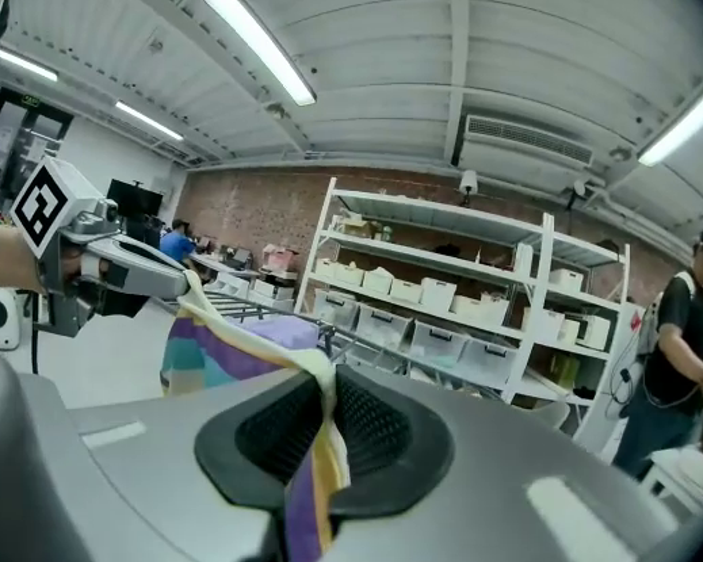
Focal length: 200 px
Prompt: Straight-line distance, point (335, 268) to point (500, 152) in metres? Leave out the unit.
Response: 1.91

Prompt: Could you estimate how far point (346, 180) is from the camera in metres? Leave out the unit.
Response: 2.53

Prompt: Measure point (256, 234) to point (297, 137), straight line. I need it in metres. Leave out the unit.
Response: 1.58

Prompt: Can you tell how far point (489, 117) is from the camera in metres? Leave out the unit.
Response: 1.42

Prompt: Check if point (297, 137) is closer to camera than point (505, 282).
Response: No.

